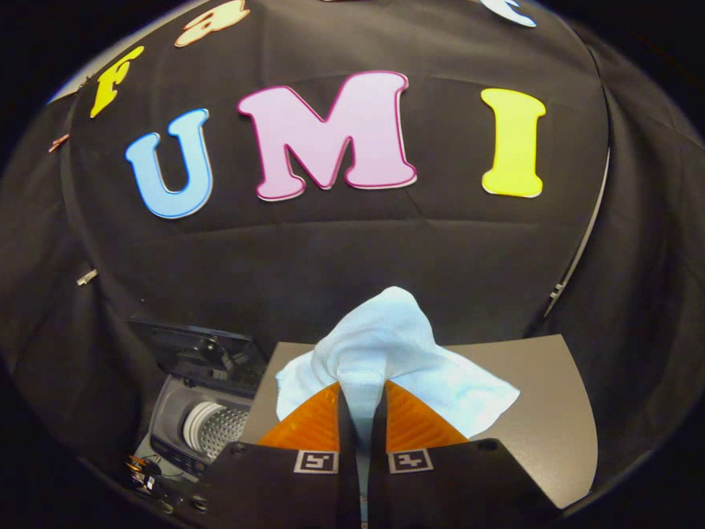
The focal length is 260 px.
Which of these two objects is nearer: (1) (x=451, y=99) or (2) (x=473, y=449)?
(2) (x=473, y=449)

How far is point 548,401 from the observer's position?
17.6 centimetres

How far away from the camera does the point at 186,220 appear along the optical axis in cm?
60.2

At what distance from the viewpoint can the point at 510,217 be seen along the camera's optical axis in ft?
1.70

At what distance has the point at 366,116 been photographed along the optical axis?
0.44 metres

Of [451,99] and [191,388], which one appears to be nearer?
[451,99]

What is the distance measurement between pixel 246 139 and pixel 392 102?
0.32 meters

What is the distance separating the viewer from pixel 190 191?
556 mm

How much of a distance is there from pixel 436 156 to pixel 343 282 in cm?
41.6

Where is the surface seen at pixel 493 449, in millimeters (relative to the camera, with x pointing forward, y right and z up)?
(54, 46, -69)

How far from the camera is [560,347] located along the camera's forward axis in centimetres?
22.5

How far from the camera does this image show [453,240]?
57.2 cm

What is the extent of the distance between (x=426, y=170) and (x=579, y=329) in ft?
2.29

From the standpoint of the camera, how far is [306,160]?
50.7 centimetres

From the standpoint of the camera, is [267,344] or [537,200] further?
[267,344]

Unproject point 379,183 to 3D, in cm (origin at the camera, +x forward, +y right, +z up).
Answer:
(51.9, 5.5, 19.6)

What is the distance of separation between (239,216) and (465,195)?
1.737ft
